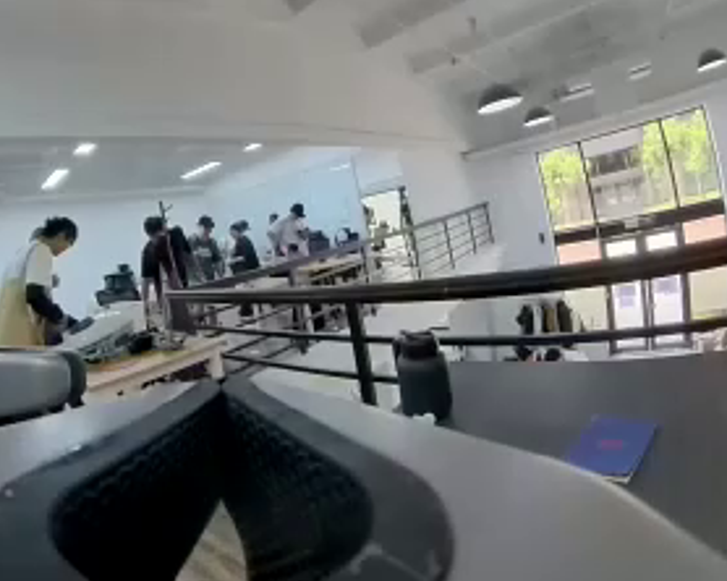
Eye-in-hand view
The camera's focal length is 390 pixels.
The spot at pixel (x=231, y=6) lies at roughly 2.9 metres from the camera.
Given the spot at pixel (x=37, y=181) and the spot at pixel (x=260, y=58), the farther one from the lens is the spot at pixel (x=37, y=181).
The spot at pixel (x=228, y=71) lies at roughly 3.0 metres from the camera.
The spot at pixel (x=24, y=30) is at a depth of 1.5 metres.
The distance between the camera and the spot at pixel (x=66, y=194) comes out to 4.7 metres.
The spot at pixel (x=129, y=132) appears at a camera distance of 2.2 metres.
